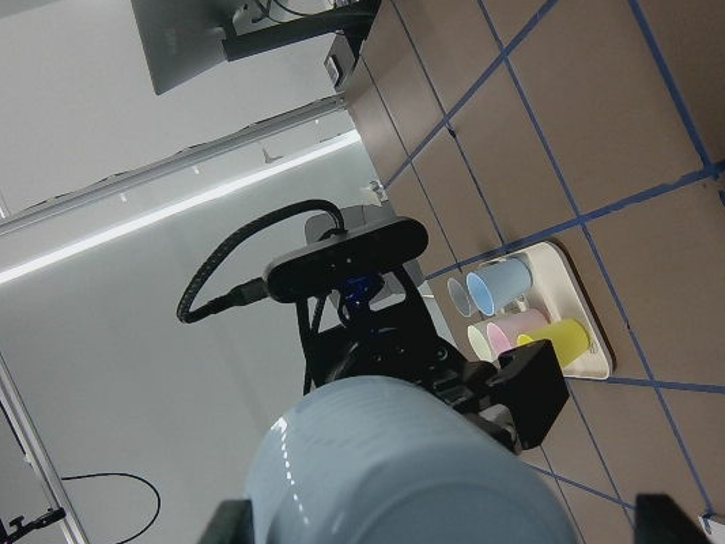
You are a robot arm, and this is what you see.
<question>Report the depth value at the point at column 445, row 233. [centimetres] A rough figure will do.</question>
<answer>The point at column 445, row 233 sits about 127 cm away.</answer>
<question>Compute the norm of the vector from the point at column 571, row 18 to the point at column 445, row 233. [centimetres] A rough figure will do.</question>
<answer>It's about 63 cm.</answer>
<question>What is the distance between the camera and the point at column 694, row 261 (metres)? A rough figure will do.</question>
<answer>Looks like 0.66 m.</answer>
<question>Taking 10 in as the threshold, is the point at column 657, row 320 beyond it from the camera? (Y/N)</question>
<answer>Y</answer>
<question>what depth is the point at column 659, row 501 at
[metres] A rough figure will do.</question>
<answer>Roughly 0.13 m.</answer>
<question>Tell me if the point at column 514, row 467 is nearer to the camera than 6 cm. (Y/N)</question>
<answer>N</answer>
